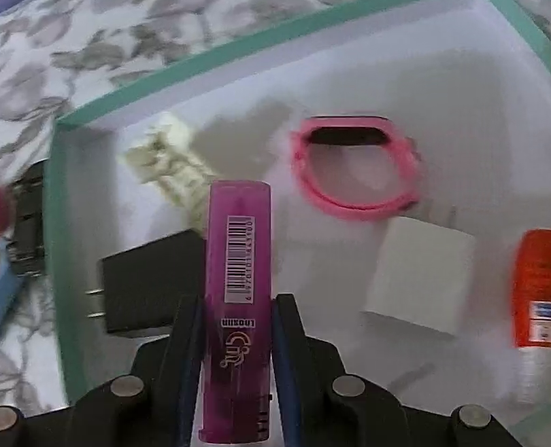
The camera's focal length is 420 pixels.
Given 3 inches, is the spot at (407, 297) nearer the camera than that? no
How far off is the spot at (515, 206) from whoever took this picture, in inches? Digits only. 7.3
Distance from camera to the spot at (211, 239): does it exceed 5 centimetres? yes
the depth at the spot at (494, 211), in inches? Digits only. 7.4
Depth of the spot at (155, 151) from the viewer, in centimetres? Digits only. 18.4
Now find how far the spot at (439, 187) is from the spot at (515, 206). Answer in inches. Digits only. 1.7
